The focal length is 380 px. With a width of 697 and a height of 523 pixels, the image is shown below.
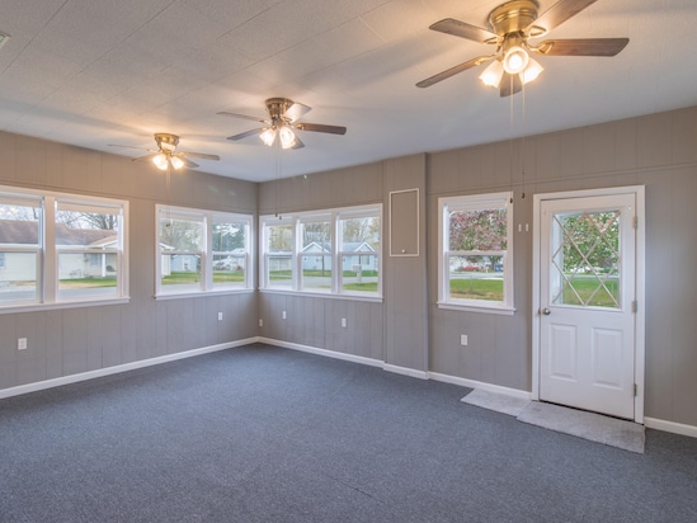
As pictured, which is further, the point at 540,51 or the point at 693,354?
the point at 693,354

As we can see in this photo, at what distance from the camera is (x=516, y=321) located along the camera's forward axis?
4.19 m

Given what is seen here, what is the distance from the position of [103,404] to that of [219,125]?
10.0ft

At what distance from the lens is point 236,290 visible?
248 inches

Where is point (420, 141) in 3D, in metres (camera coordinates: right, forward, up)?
(0.80, 4.28, 1.34)

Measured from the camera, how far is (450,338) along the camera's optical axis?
4.65 meters

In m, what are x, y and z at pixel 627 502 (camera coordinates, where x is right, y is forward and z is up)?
(1.75, 2.43, -1.51)

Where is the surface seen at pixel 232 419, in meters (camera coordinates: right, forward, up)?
(-1.08, 3.50, -1.47)

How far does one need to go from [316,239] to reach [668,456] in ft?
15.2

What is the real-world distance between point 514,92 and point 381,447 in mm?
2953

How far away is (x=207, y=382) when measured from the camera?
176 inches

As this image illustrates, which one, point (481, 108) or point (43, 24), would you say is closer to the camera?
point (43, 24)

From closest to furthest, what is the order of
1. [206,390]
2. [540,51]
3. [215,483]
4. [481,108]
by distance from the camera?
1. [540,51]
2. [215,483]
3. [481,108]
4. [206,390]

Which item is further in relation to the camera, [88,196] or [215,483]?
[88,196]

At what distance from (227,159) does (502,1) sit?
3.88 meters

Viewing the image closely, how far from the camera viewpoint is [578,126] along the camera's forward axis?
12.4 ft

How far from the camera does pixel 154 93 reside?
2.98 m

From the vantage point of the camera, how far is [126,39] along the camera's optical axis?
88.5 inches

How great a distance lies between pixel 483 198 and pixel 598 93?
1.53 meters

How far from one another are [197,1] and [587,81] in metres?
2.70

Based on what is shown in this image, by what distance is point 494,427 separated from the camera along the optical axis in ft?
11.3

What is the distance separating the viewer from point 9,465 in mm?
2668

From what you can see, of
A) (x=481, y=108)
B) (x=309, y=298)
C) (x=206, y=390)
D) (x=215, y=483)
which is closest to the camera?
(x=215, y=483)
